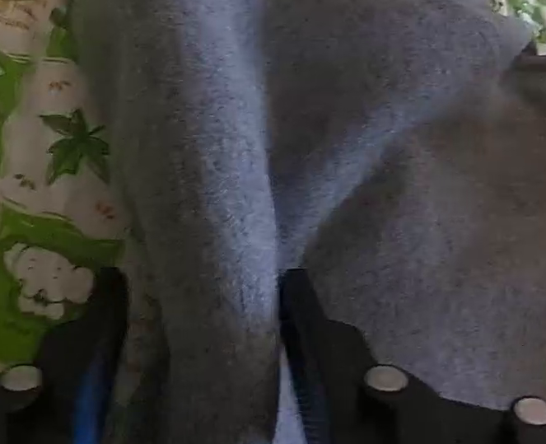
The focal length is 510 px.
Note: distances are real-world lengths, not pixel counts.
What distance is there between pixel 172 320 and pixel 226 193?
0.027 meters

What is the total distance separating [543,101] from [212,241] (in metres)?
0.174

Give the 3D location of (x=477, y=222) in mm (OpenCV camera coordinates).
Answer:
(66, 2, 155)

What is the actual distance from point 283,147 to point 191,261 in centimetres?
4.3

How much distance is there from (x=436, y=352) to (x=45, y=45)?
146mm

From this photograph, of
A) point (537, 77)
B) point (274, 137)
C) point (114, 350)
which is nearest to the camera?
point (114, 350)

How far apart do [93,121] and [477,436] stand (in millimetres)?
126

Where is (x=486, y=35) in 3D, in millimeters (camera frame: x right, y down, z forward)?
(79, -64, 164)

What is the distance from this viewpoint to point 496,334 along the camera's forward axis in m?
0.145

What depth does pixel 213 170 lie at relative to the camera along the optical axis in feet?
0.321

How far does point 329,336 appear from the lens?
0.095m

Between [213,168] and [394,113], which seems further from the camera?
[394,113]

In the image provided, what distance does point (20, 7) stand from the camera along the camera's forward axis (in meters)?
0.135

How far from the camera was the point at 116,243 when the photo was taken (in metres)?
0.134

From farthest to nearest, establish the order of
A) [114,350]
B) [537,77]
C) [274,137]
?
[537,77]
[274,137]
[114,350]

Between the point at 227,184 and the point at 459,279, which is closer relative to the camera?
the point at 227,184

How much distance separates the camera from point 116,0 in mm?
111

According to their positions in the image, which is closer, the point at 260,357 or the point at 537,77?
the point at 260,357

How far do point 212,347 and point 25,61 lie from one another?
102mm

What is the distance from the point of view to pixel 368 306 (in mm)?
130

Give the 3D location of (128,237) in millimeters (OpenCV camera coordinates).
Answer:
(-39, 5, 135)

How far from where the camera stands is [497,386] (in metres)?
0.141

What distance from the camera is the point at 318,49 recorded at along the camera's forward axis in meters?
0.130
